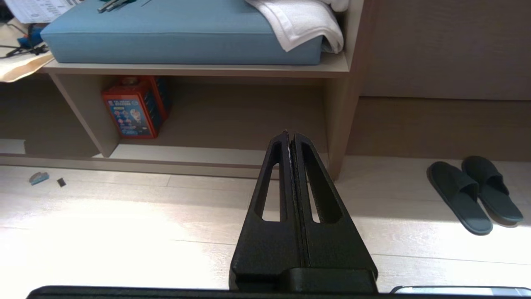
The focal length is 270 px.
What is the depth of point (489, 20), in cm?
100.8
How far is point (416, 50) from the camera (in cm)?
111.0
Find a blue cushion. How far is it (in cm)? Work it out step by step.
Position in the image: (168, 31)
Opposite edges: (42, 30), (273, 32)
Apparent size = sqrt((273 - 42)^2 + (32 - 30)^2) = 231 px
True size ≈ 58.2 cm
Distance from the camera = focal length * true size / apparent size = 270 * 58.2 / 231 = 68.0 cm
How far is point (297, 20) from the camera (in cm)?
62.0
